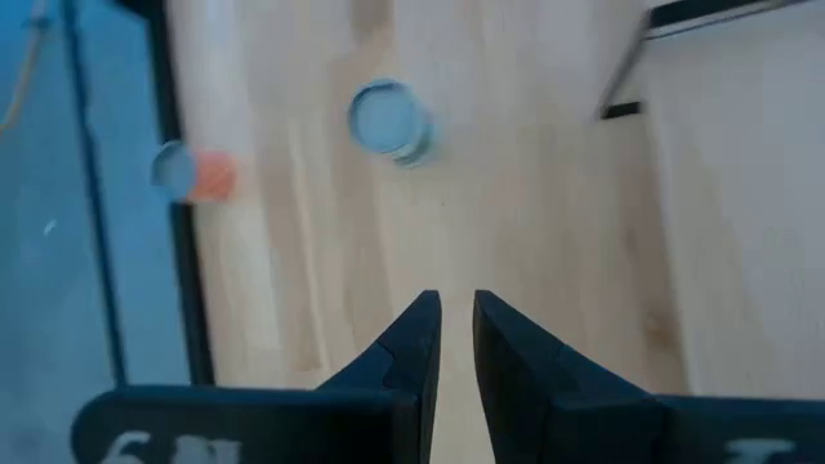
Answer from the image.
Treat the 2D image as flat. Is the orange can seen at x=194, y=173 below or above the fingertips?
above
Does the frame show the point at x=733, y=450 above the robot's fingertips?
no
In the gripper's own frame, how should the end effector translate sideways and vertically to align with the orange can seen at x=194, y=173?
25.2 cm to the left; 3.5 cm down
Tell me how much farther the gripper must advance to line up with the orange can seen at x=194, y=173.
34.8 cm
